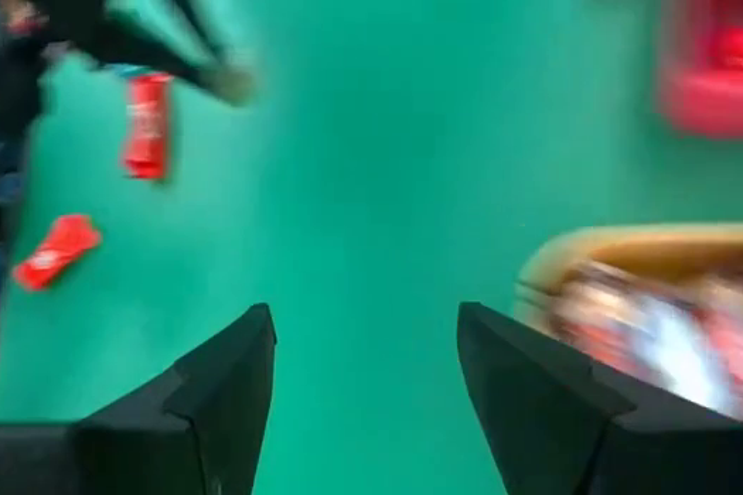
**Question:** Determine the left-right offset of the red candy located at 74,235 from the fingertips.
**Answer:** 21.7 centimetres to the left

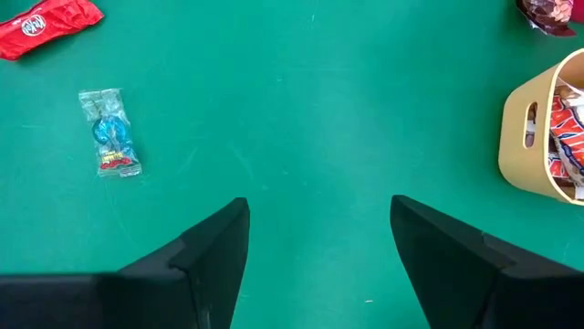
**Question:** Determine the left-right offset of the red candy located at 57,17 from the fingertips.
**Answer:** 20.0 centimetres to the left

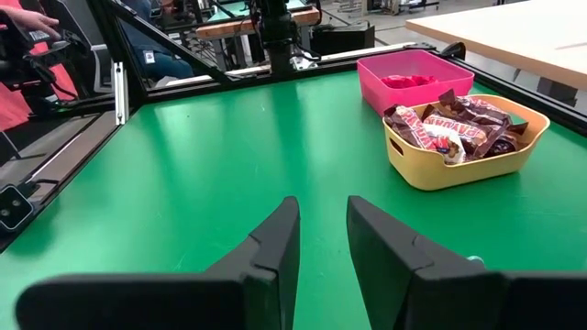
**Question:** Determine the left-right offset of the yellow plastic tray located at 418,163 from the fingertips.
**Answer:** 11.8 centimetres to the right

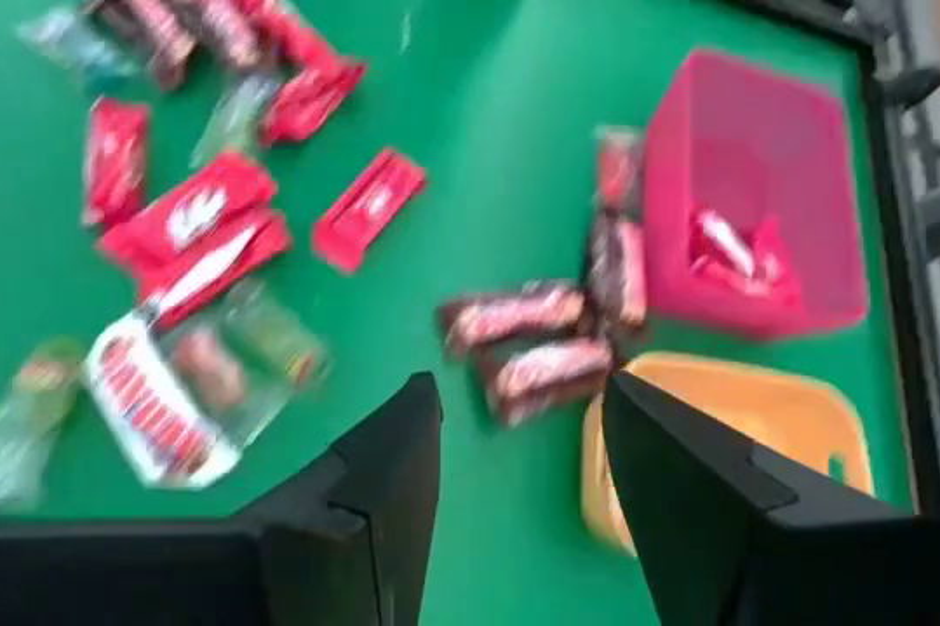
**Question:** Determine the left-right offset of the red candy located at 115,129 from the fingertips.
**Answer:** 21.2 centimetres to the left

